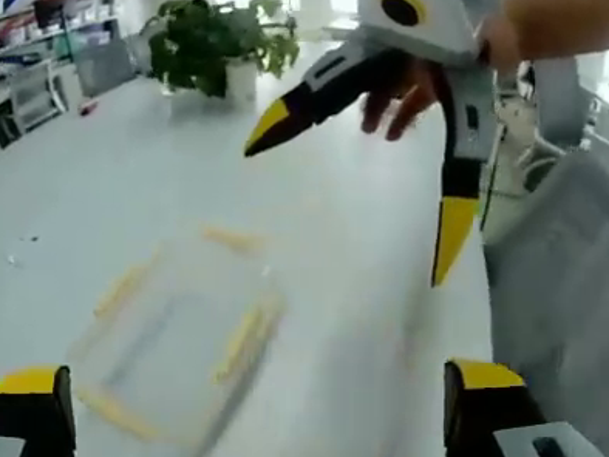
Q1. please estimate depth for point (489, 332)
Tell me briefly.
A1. The depth of point (489, 332) is 28.1 cm.

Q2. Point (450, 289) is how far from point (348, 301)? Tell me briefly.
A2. The 3D distance between point (348, 301) and point (450, 289) comes to 11.5 cm.

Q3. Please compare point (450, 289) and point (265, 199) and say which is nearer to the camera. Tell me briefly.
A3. Point (450, 289) and point (265, 199) differ in depth, and the closer of them is point (450, 289).

